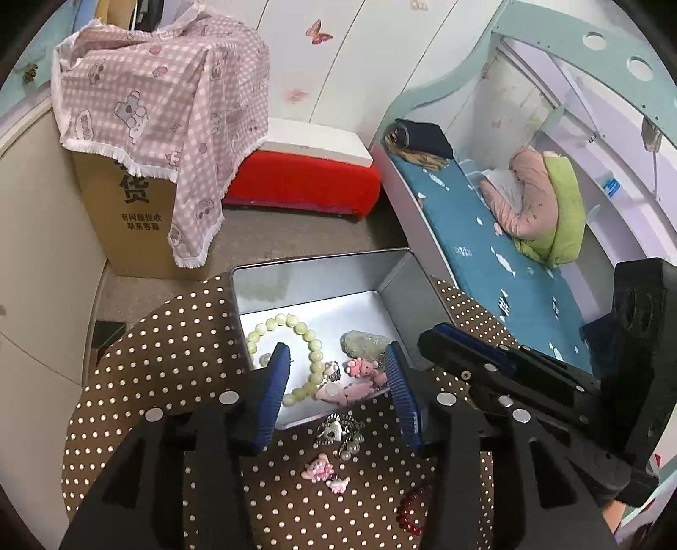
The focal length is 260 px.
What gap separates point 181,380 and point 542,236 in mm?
1498

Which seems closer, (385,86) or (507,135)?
(385,86)

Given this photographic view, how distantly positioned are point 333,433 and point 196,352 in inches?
4.66

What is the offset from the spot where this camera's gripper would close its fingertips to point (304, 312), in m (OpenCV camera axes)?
(-0.030, -0.011, 0.090)

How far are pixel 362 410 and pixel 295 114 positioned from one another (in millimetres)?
1375

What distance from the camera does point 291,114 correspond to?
1.12 m

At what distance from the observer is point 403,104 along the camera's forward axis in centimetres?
113.2

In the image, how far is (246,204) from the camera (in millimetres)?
1219

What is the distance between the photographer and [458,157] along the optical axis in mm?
1474

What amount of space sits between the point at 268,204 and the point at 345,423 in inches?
45.93

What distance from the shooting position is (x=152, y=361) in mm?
151

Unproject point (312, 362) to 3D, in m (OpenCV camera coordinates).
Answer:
(-0.021, 0.061, 0.196)

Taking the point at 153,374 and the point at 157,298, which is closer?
the point at 153,374

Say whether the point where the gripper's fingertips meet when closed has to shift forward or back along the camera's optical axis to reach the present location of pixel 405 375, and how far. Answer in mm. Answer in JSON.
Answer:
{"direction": "back", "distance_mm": 37}

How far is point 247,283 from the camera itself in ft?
0.52

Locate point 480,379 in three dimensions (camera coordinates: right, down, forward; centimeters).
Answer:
(6.9, 4.7, 10.8)

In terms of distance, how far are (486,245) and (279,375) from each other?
1.15m

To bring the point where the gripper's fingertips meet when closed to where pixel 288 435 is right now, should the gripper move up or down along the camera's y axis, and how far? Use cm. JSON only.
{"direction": "down", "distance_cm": 7.2}

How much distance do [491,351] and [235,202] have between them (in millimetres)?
1216

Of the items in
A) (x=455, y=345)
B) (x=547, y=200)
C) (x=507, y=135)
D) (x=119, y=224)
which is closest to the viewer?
(x=455, y=345)

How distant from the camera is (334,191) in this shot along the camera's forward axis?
3.914ft

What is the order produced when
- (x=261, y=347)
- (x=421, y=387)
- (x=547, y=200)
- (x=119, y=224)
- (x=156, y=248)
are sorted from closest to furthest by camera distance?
(x=421, y=387), (x=261, y=347), (x=119, y=224), (x=156, y=248), (x=547, y=200)

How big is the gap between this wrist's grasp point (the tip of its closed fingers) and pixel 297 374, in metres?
0.07

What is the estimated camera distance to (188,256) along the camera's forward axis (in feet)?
1.91

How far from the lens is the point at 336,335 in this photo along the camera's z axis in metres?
0.22

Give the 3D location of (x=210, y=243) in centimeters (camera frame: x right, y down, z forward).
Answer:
(-56.5, -17.5, 103.8)
